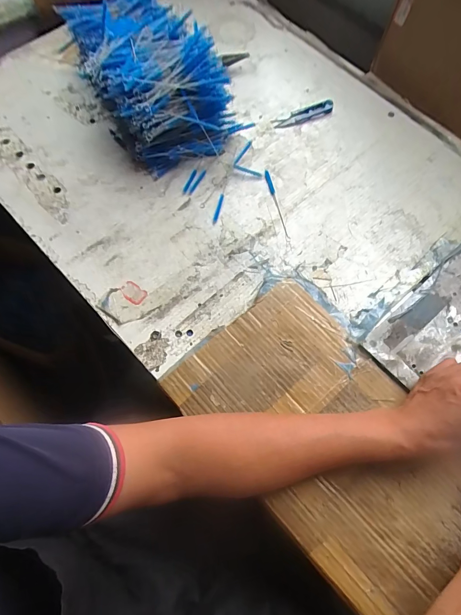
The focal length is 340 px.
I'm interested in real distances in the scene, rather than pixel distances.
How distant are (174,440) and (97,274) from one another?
0.285m

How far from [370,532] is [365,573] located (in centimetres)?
4.0

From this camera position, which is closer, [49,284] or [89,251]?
[89,251]

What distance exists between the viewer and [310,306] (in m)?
0.447

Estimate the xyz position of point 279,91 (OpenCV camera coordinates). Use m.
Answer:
(0.091, -0.357, 0.645)

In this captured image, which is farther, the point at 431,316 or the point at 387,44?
the point at 387,44

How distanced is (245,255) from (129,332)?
188 mm

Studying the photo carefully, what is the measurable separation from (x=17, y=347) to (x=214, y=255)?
2.610 feet

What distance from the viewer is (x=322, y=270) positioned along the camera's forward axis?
18.69 inches

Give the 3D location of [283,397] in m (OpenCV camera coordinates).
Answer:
(0.065, 0.111, 0.396)

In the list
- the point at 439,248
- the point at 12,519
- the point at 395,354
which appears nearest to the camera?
the point at 12,519

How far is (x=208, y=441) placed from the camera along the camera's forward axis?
317 millimetres

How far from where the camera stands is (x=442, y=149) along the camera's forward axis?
0.564m

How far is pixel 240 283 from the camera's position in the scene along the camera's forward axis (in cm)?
47.9

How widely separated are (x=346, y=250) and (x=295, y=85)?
339 millimetres

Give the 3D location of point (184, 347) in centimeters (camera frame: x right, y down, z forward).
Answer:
(-5.7, 5.5, 44.6)

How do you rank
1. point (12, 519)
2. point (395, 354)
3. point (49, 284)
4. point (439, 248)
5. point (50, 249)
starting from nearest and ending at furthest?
point (12, 519) → point (395, 354) → point (439, 248) → point (50, 249) → point (49, 284)

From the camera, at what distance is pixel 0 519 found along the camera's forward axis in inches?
8.79

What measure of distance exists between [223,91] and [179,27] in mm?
113

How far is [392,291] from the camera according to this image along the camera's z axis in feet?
1.475

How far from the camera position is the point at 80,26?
653 millimetres

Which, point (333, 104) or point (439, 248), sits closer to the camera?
point (439, 248)

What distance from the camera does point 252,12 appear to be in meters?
0.770
